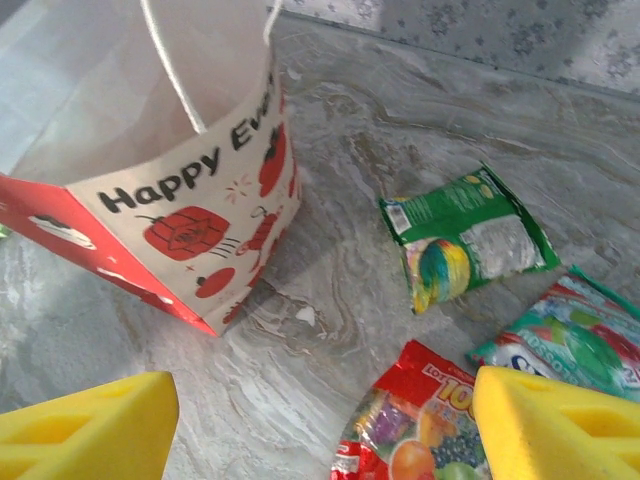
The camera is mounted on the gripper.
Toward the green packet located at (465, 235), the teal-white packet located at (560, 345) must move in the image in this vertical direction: up.
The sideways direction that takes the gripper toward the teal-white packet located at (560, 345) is right.
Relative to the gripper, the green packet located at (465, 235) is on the right.
